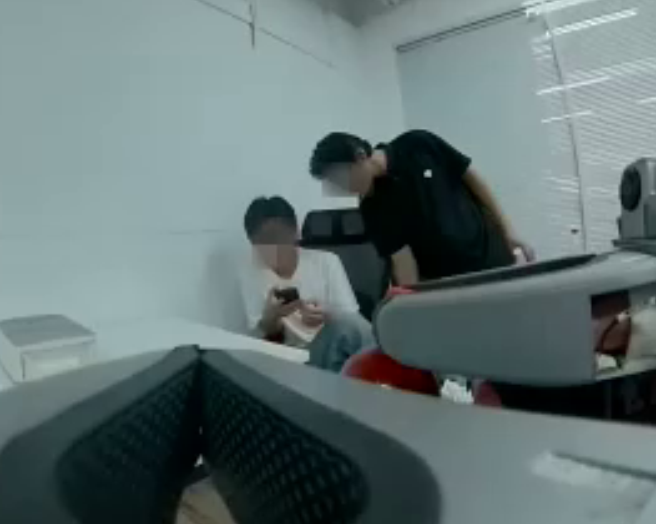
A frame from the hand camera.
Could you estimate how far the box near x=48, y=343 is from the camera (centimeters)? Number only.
69
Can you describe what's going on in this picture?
Two people are in a white-walled room with window blinds on the right. One, in a white top, sits holding a dark phone-like device, while the other, in a black T-shirt, leans over nearby. Dark textured gripper parts and grey surfaces fill the foreground.
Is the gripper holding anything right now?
No, nothing can be seen held in the gripper.
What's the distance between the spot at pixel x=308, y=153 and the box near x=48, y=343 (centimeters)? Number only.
181
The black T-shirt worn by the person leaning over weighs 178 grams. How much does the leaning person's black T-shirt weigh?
The black T-shirt weighs 178 grams.
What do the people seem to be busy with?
Looking at a phone together.
